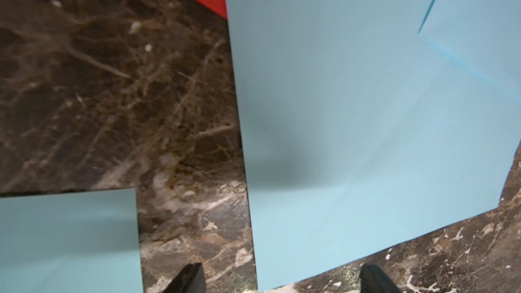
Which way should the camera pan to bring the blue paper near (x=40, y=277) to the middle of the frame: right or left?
left

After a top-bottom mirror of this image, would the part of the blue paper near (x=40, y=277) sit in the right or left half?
left

